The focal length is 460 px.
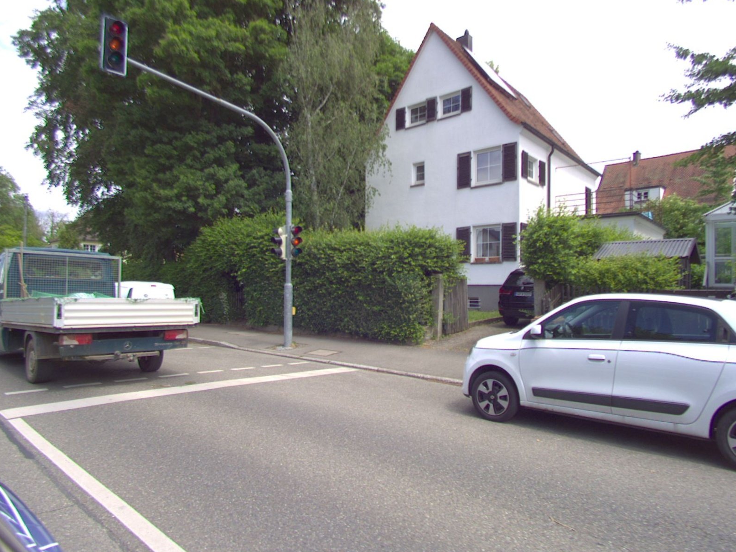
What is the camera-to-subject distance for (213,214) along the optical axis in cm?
1777

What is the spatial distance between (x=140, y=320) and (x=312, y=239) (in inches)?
395

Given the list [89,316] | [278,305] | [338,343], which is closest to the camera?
[89,316]

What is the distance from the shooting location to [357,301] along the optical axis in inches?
498

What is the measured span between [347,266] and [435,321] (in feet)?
9.11

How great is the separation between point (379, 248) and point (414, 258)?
3.42ft

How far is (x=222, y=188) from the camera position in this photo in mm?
18115

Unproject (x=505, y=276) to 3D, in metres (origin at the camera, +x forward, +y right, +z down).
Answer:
(16.60, 4.95, 0.00)

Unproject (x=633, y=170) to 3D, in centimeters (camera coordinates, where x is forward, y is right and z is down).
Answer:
(3771, 2189, -845)

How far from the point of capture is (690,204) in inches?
1112

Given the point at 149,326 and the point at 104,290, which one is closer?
the point at 149,326

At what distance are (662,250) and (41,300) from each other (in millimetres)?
10832

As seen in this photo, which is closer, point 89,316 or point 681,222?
point 89,316

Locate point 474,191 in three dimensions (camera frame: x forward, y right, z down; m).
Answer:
(17.52, 4.06, -3.12)

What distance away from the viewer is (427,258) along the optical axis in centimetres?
1192

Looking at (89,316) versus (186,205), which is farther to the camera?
(186,205)

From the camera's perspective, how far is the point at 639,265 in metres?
9.06

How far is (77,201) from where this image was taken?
2636 cm

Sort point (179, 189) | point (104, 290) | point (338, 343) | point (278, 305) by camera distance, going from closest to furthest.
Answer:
point (104, 290)
point (338, 343)
point (278, 305)
point (179, 189)

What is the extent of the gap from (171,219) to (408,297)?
10853mm

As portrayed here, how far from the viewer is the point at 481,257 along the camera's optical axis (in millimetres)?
17697

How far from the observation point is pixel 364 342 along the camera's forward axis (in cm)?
1243

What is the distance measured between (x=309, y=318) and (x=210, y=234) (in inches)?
238
